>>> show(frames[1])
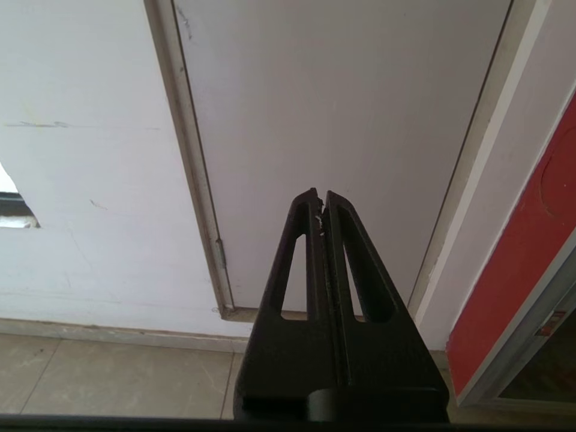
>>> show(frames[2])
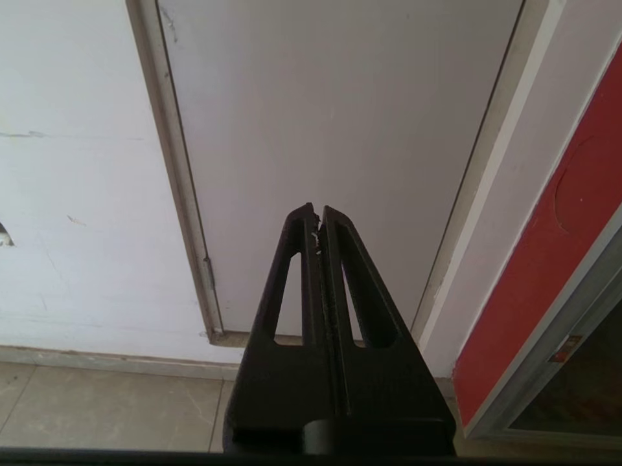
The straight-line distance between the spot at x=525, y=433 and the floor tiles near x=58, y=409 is 121.0 centimeters.
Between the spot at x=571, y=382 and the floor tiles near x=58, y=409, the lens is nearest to the spot at x=571, y=382.
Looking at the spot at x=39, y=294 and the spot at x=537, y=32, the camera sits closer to the spot at x=537, y=32.
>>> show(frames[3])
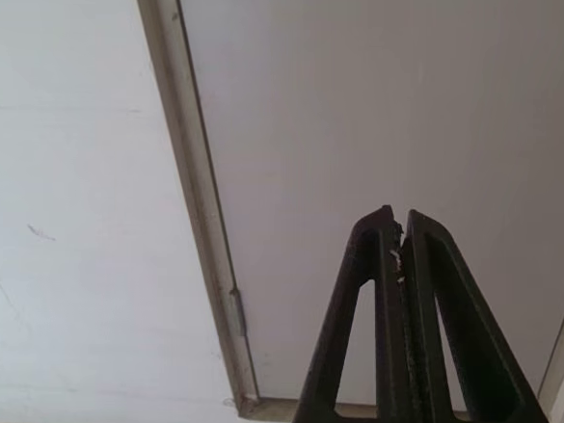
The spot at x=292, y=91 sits 74.3 centimeters from the camera.
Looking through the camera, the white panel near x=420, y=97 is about 71.8 centimeters away.
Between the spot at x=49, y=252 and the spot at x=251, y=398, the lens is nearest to the spot at x=49, y=252.
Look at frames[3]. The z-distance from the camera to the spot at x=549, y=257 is 82.7 centimeters.
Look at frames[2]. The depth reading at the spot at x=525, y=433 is 98.5 centimeters.
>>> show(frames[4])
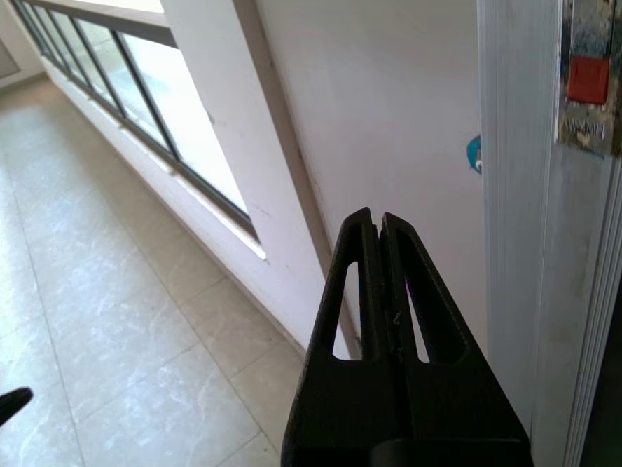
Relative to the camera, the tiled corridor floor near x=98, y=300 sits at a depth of 255.5 centimeters.
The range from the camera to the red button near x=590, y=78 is 14.7 centimeters.
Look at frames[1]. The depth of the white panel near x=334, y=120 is 72.0 centimeters.
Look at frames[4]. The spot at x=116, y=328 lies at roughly 232.0 centimeters from the camera.
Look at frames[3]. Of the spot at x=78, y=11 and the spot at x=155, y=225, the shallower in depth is the spot at x=78, y=11.
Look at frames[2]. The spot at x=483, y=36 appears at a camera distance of 62.2 centimeters.
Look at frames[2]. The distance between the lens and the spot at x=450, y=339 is 104.8 centimeters.
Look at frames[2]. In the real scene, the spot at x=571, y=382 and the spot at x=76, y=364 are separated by 125.6 centimeters, point to point.
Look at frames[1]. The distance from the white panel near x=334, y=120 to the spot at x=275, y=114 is 10.8 centimeters.
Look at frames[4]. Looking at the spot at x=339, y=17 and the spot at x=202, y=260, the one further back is the spot at x=202, y=260.
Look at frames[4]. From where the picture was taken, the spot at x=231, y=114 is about 108.8 centimeters away.
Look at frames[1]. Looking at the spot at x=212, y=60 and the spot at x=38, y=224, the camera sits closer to the spot at x=212, y=60.
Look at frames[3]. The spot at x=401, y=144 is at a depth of 75.8 centimeters.
